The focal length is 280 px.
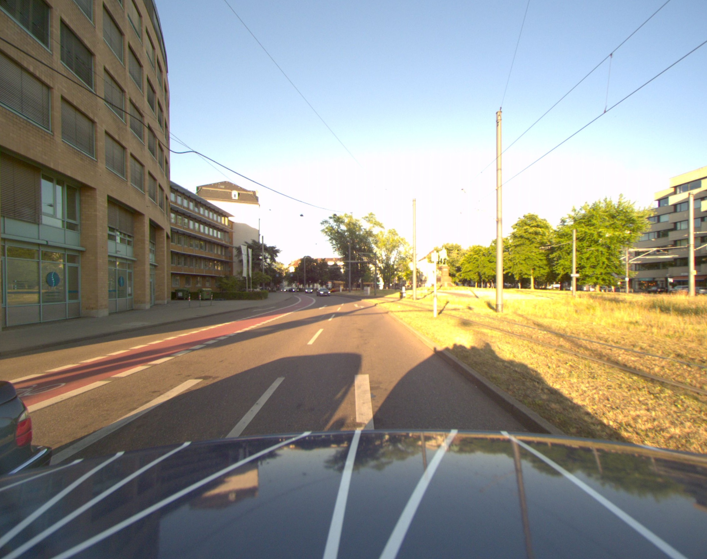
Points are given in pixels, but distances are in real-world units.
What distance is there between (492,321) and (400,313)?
5007mm

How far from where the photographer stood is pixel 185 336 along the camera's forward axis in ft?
35.2

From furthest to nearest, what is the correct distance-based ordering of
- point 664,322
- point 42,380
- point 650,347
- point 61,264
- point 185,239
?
point 185,239
point 61,264
point 664,322
point 650,347
point 42,380

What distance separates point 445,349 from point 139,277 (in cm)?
2212

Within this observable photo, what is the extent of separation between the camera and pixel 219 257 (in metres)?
54.9

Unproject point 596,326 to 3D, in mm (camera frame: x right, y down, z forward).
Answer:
(9238, 1786, 10543)

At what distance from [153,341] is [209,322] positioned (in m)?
5.75

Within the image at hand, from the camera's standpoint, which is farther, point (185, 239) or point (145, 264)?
point (185, 239)

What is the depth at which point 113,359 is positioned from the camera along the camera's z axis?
7.46m

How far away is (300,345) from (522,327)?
8.72m

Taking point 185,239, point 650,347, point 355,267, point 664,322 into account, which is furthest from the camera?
point 355,267

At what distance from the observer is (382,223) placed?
71913 mm

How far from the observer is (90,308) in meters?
15.1

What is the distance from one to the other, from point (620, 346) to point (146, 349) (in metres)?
13.4

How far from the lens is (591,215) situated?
151 feet

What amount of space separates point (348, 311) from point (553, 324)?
1174 cm

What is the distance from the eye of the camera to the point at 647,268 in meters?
73.5

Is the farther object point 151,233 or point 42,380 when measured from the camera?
point 151,233

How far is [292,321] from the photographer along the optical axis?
14747mm

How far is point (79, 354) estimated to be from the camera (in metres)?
8.20

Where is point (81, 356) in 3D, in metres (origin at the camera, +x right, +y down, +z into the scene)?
(-7.43, 2.13, 7.86)

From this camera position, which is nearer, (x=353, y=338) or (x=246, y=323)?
(x=353, y=338)

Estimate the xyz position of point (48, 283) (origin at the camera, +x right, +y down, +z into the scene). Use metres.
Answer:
(-13.84, 0.19, 13.19)
